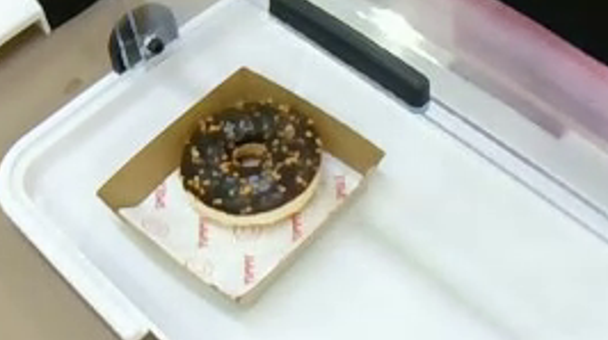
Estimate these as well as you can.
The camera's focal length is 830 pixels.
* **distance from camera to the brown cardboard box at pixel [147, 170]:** 54 cm.
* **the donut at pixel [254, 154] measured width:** 9 cm.
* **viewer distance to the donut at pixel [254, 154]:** 54 cm.
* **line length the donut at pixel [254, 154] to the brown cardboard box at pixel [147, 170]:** 7 cm.
